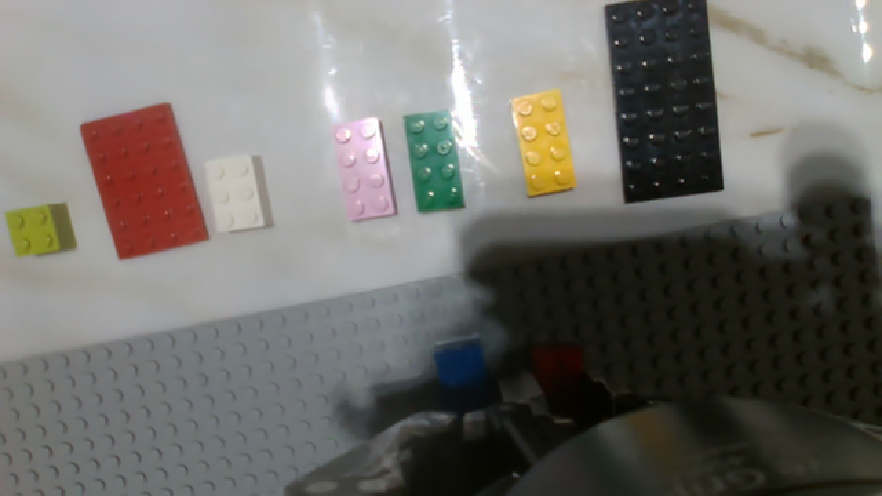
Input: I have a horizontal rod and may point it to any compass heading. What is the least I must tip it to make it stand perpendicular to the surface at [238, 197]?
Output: 86°
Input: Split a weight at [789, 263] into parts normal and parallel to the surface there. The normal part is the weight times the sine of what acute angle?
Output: 87°
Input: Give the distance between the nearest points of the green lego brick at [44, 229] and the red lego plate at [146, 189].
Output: 12 millimeters
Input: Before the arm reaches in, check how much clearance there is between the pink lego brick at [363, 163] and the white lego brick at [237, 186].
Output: 25 millimeters
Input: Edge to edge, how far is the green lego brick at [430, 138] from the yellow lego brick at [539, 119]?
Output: 20 millimeters
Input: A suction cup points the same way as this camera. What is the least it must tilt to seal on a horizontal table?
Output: 7°
